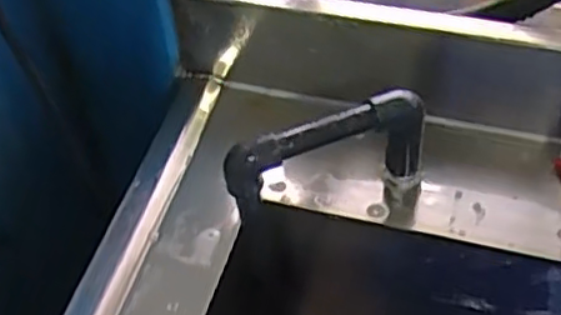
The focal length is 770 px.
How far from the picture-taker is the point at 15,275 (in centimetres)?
77.0

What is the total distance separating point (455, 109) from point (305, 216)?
166mm

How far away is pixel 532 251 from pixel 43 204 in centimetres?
48.0

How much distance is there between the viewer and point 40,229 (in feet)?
2.587

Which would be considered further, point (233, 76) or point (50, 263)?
point (50, 263)

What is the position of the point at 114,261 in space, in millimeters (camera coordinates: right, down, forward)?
(-128, 80, 594)

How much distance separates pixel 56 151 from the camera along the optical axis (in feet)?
2.596

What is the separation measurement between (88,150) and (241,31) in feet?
0.779

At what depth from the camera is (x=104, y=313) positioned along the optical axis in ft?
1.857

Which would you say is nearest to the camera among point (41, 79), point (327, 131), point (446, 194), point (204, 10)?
point (327, 131)

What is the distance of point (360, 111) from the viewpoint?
1.799 ft

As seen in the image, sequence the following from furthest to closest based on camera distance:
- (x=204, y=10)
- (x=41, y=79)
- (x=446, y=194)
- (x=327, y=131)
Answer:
1. (x=41, y=79)
2. (x=204, y=10)
3. (x=446, y=194)
4. (x=327, y=131)

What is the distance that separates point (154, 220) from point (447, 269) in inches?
16.85

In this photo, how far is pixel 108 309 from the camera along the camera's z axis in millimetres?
568

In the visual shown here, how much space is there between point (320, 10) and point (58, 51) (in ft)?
0.894

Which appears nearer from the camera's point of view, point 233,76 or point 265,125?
point 265,125

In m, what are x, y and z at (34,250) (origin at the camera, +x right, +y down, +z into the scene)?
(-0.251, 0.095, 0.785)

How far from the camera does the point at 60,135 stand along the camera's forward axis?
790 mm

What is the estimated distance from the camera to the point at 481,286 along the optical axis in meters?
0.911

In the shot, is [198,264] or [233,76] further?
[233,76]

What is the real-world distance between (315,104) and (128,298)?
0.212 m

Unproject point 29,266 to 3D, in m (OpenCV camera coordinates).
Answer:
(-0.255, 0.111, 0.783)

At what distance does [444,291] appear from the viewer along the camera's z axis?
0.917 m
